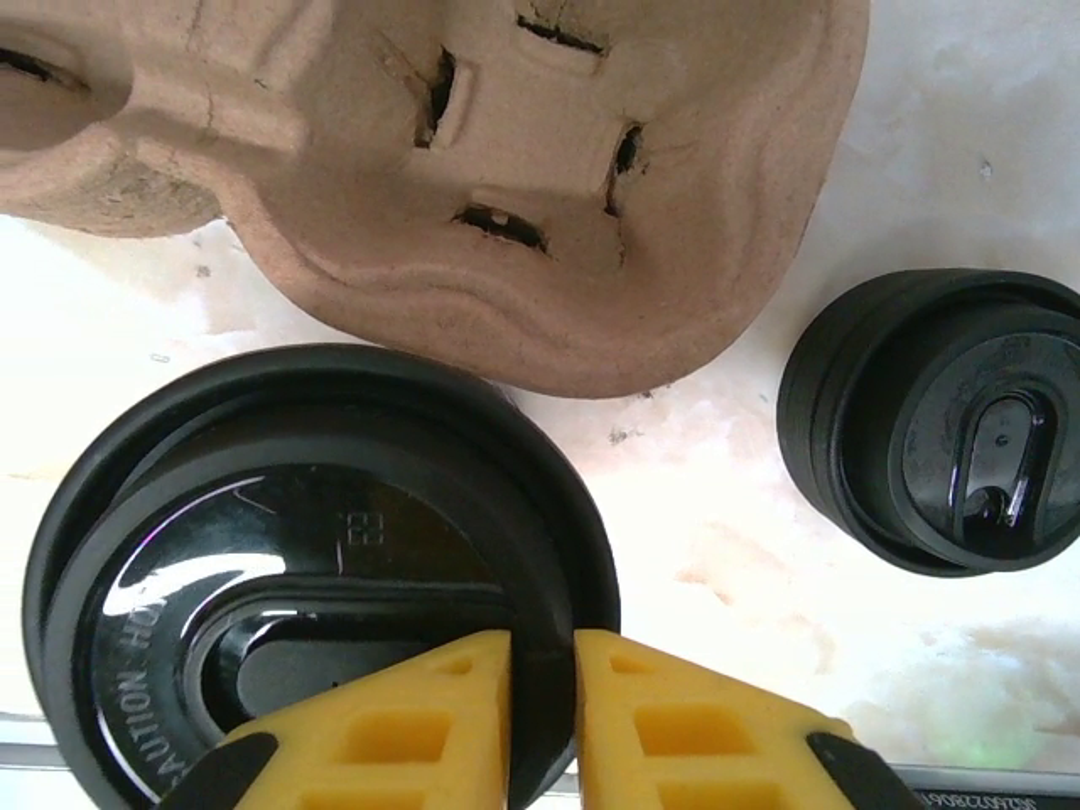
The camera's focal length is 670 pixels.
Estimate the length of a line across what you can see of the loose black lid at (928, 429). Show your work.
True span ~ 8.7 cm
Endpoints: (928, 270), (928, 574)
Span in pixels = 574 - 270 = 304 px
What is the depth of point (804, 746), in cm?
6.1
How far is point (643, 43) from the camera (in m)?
0.148
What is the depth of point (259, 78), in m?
0.112
